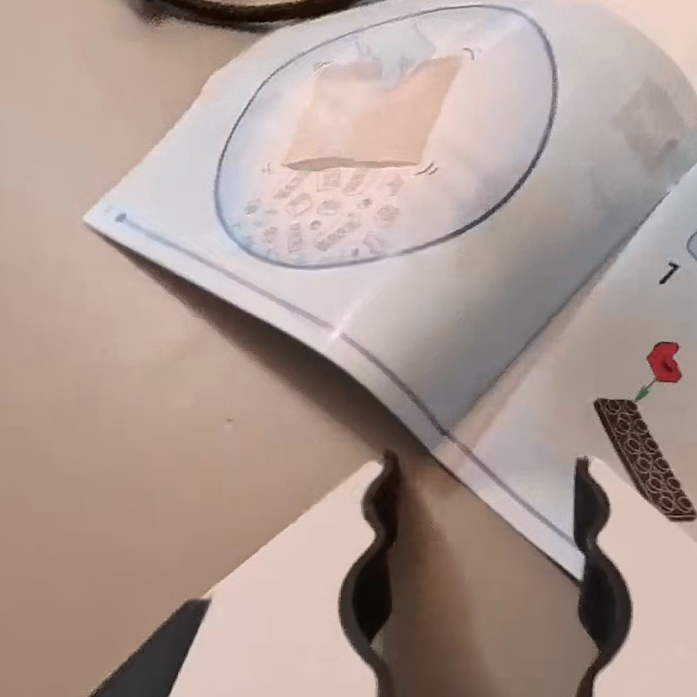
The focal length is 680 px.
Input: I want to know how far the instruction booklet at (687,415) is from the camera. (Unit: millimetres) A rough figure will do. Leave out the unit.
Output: 147
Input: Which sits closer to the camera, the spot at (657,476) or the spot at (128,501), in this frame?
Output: spot at (657,476)
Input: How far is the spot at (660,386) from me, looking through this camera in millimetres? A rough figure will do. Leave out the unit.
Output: 151
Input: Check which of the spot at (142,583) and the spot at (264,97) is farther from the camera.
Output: spot at (264,97)
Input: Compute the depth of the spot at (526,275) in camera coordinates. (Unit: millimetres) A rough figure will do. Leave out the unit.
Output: 162
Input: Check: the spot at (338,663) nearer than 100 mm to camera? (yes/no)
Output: yes
